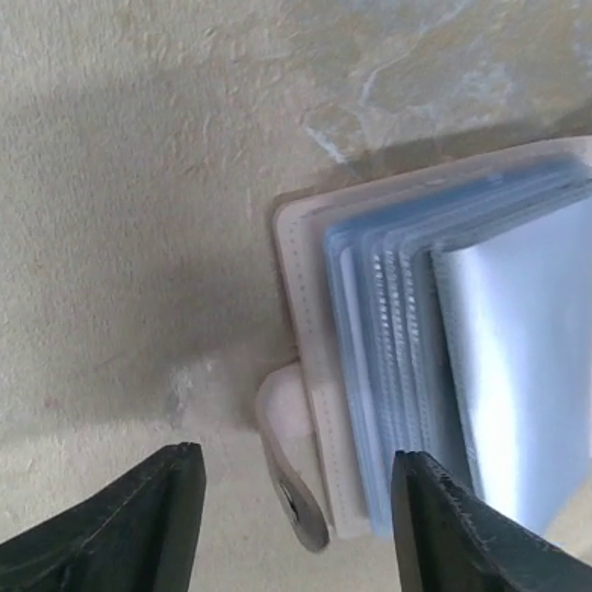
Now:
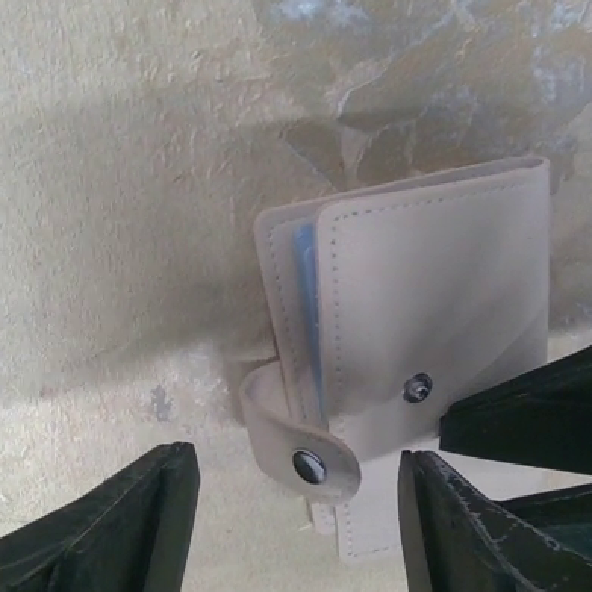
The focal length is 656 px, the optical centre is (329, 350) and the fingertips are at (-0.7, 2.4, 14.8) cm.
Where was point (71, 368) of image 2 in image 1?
[78, 377]
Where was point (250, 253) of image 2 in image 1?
[269, 250]
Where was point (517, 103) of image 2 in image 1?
[553, 81]
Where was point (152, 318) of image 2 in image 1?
[163, 322]
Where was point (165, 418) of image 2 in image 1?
[179, 426]
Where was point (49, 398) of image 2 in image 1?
[54, 409]
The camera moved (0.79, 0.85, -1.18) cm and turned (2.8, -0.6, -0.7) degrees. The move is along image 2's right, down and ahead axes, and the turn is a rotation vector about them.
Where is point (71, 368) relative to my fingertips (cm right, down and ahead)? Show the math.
In image 1: (78, 377)
Lens distortion: small
Corrected for the turn = (78, 377) rotated by (-2.8, 0.6, 0.7) degrees = (85, 406)
Disparity in y = 406 - 368 = 38 px
Pixels from centre = 406 - 350 = 56 px
Depth = (focal length * move down - pixels from centre * move ahead) / disparity = (656 * 0.85 - 56 * (-1.18)) / 38 = (557.6 - (-66.08)) / 38 = 623.68 / 38 = 16.4 cm
Right of the camera = (x - centre x) * depth / focal length = (71 - 329) * 16.4 / 656 = -6.4 cm
Down from the camera = (y - centre y) * depth / focal length = (368 - 350) * 16.4 / 656 = 0.4 cm
From the fingertips = (right, down, depth) - fingertips = (-6.4, 0.4, 16.4) - (-0.7, 2.4, 14.8) = (-5.7, -2.0, 1.6) cm
Is that point where the fingertips would close? no
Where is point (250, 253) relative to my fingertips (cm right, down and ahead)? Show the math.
In image 1: (269, 250)
Lens distortion: small
Corrected for the turn = (269, 250) rotated by (-2.8, 0.6, 0.7) degrees = (277, 282)
Disparity in y = 282 - 253 = 29 px
Pixels from centre = 282 - 350 = -68 px
Depth = (focal length * move down - pixels from centre * move ahead) / disparity = (656 * 0.85 - (-68) * (-1.18)) / 29 = (557.6 - 80.24) / 29 = 477.36 / 29 = 16.5 cm
Right of the camera = (x - centre x) * depth / focal length = (250 - 329) * 16.5 / 656 = -2.0 cm
Down from the camera = (y - centre y) * depth / focal length = (253 - 350) * 16.5 / 656 = -2.4 cm
From the fingertips = (right, down, depth) - fingertips = (-2.0, -2.4, 16.5) - (-0.7, 2.4, 14.8) = (-1.3, -4.8, 1.7) cm
Is that point where the fingertips would close? no
